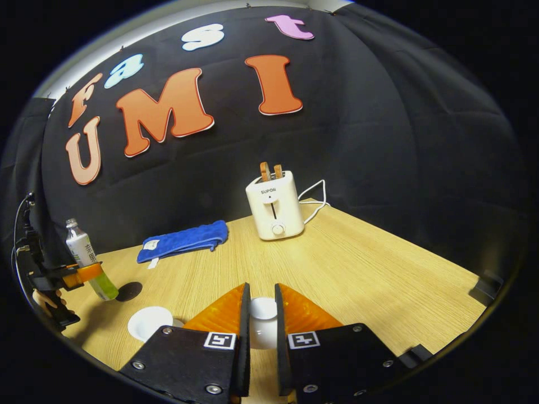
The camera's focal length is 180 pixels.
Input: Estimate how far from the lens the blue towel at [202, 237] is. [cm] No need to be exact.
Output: 55 cm.
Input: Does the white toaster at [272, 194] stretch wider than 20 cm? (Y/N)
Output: N.
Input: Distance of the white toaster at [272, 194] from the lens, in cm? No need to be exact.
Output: 42 cm.
